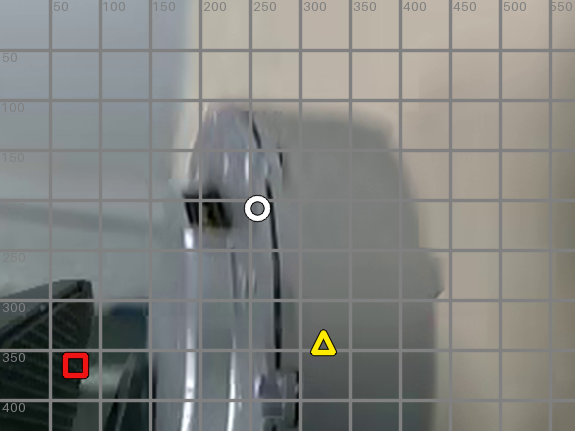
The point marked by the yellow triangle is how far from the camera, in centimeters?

10.2

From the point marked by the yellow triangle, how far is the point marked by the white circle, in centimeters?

1.8

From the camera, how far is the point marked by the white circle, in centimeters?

10.1

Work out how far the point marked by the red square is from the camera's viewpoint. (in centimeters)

9.5

